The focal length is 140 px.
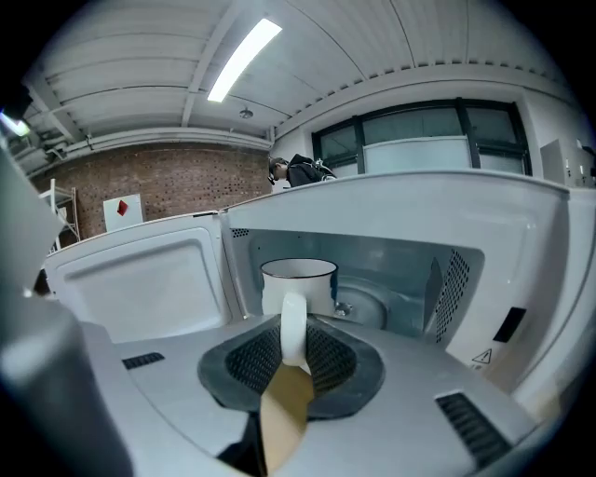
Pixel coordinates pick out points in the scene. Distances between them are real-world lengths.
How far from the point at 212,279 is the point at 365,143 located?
2966 mm

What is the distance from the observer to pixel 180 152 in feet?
6.206

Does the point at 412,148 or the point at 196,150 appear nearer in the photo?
the point at 412,148

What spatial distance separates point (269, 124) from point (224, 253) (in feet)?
11.589

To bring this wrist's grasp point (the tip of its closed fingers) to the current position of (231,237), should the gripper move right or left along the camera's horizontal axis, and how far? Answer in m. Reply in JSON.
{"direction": "left", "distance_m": 0.105}

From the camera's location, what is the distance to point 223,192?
8.651ft

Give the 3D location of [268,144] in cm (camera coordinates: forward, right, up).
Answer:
(278.6, -60.1, 231.0)

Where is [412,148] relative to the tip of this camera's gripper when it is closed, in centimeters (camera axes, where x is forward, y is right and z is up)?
(142.4, 176.9, 153.7)

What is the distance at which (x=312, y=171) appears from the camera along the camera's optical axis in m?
1.144

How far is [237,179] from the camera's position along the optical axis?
9.105ft

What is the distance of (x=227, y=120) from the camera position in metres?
2.073

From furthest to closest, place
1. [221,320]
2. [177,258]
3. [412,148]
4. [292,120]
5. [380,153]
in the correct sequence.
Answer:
[292,120]
[380,153]
[412,148]
[221,320]
[177,258]

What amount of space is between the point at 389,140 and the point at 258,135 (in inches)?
109.04

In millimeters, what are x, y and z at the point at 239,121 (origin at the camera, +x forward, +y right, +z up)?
(2199, -1111, 2515)

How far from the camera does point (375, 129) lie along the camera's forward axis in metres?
1.847

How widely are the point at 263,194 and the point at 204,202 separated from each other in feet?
4.518

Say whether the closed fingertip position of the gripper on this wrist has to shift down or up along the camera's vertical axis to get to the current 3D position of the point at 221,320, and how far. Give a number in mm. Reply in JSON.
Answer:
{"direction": "down", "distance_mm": 92}

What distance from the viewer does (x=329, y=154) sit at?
8.454ft

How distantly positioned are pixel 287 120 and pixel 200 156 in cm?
190.8

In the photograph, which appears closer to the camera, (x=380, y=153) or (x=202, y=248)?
(x=202, y=248)

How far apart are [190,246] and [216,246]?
45 mm

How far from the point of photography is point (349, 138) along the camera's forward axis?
218.5cm

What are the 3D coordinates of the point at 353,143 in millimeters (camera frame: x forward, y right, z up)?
(2170, 1067, 1891)

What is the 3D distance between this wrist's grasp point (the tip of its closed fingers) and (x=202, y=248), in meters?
0.197

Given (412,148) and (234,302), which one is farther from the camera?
(412,148)

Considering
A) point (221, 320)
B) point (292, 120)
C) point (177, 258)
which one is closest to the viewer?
point (177, 258)

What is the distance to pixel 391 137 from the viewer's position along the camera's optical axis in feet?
5.662
